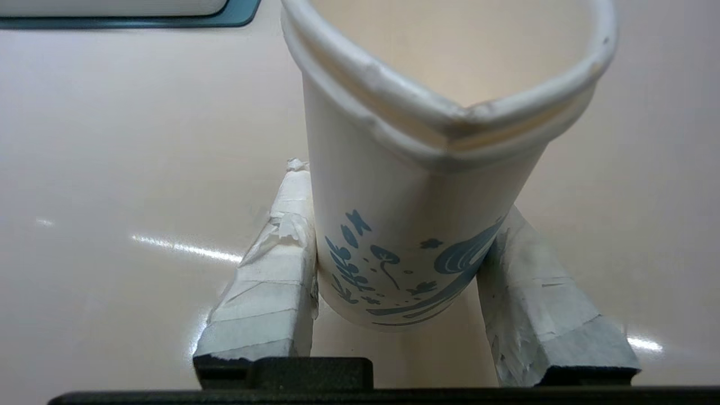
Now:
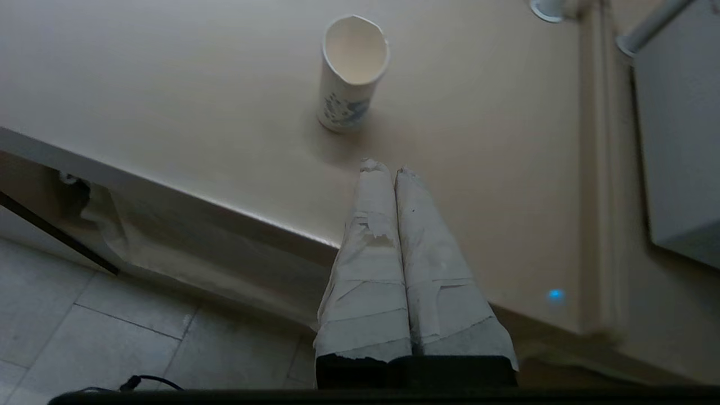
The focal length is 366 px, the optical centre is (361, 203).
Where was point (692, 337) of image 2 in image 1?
out of view
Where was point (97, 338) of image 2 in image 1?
out of view
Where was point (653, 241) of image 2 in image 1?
out of view
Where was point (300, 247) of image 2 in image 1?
out of view
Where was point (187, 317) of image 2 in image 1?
out of view
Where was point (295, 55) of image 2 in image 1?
[278, 145]
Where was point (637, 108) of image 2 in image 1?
out of view
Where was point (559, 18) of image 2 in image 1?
out of view
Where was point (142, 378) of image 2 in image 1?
out of view
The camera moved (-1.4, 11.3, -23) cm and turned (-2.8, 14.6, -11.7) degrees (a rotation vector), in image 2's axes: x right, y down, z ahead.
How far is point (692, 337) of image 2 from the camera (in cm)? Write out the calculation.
Match in image 1: out of view, so can't triangulate
Depth: about 36.4 cm
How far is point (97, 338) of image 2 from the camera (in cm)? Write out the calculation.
Match in image 1: out of view, so can't triangulate
Depth: about 103.4 cm
